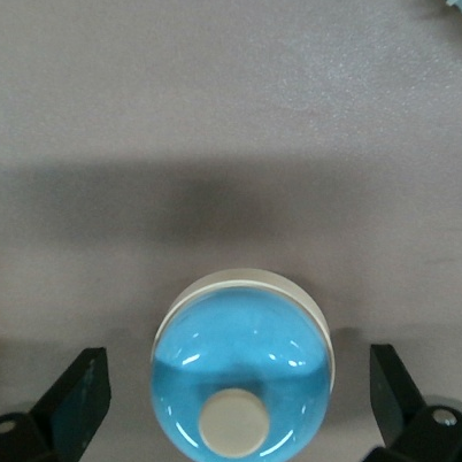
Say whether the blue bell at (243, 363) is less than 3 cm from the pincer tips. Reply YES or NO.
NO
